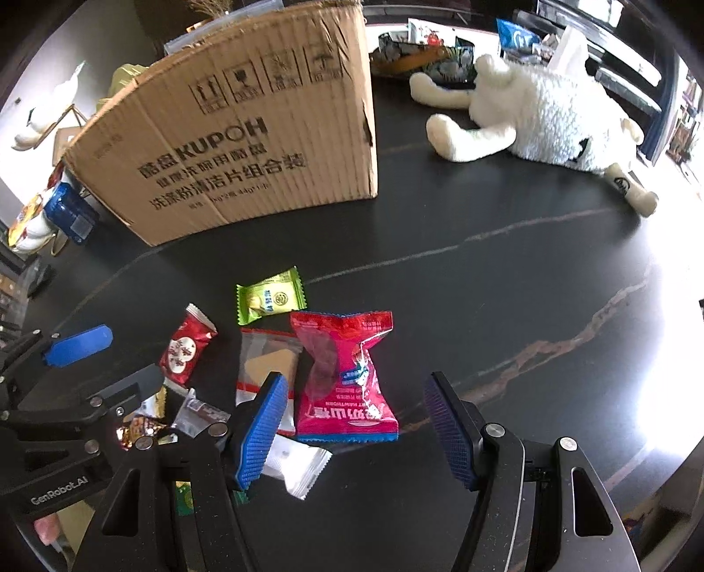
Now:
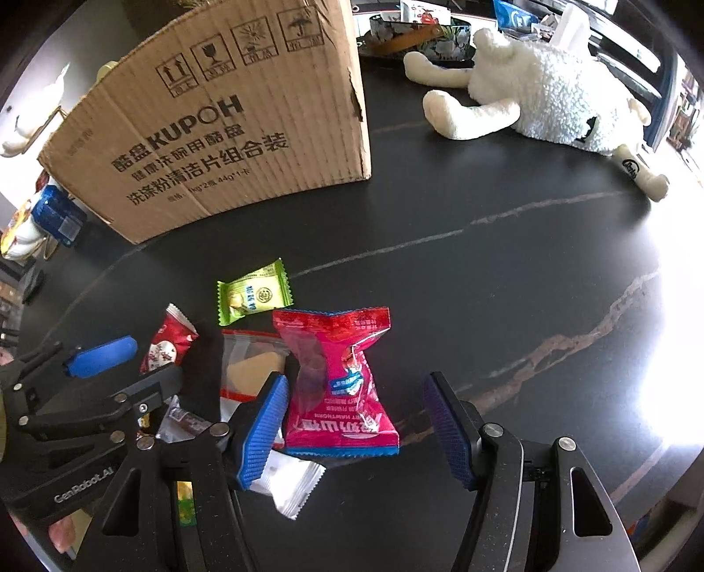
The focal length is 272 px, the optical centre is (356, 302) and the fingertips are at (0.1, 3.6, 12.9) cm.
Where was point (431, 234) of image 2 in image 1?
[430, 249]
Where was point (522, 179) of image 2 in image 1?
[515, 198]
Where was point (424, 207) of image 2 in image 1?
[425, 223]
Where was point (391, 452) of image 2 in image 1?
[391, 438]
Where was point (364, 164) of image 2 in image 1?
[371, 184]
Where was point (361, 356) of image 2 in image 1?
[367, 354]
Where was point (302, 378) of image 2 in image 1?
[315, 371]
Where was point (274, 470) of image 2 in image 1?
[286, 454]
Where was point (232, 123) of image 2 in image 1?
[256, 142]
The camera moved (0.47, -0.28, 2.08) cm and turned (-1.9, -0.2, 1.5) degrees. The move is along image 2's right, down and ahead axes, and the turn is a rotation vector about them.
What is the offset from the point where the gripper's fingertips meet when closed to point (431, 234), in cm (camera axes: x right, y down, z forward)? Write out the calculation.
In image 1: (430, 249)
Lens distortion: small
With the camera's turn undone = (430, 249) rotated by (1.9, 0.2, -1.5) degrees = (430, 238)
Shift in y = 238 - 234 = 4 px, too small to triangulate
Estimated depth ≈ 16.0 cm
Right of the camera ≈ 4.7 cm
Down from the camera ≈ -4.2 cm
Offset = (right, down, depth) - fingertips = (4.7, -4.2, 16.0) - (0.1, 3.6, 12.9) = (4.6, -7.8, 3.1) cm
Between the fingers? no
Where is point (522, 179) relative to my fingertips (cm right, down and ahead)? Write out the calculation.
In image 1: (515, 198)
Lens distortion: too large to triangulate
Estimated depth ≈ 16.9 cm
Right of the camera ≈ 13.1 cm
Down from the camera ≈ -9.7 cm
Offset = (right, down, depth) - fingertips = (13.1, -9.7, 16.9) - (0.1, 3.6, 12.9) = (13.0, -13.3, 4.0) cm
Between the fingers? no
